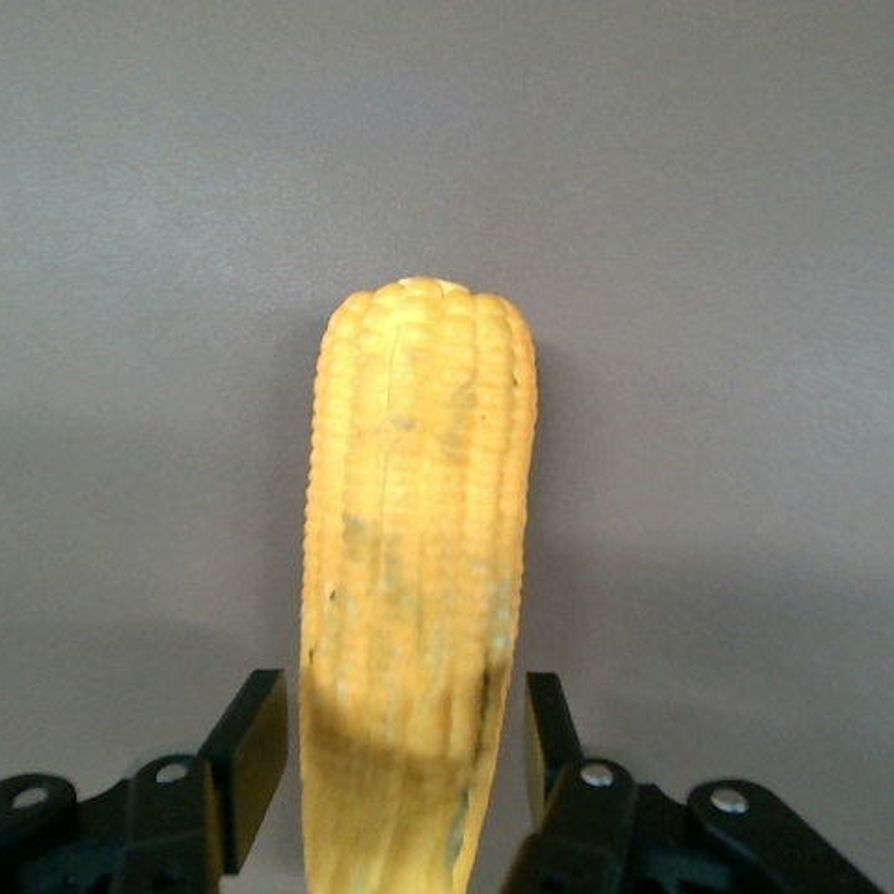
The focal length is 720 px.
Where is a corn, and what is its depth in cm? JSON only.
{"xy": [425, 371], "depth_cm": 14.5}
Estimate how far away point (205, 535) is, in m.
0.194
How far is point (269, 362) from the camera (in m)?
0.192
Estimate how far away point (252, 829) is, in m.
0.134
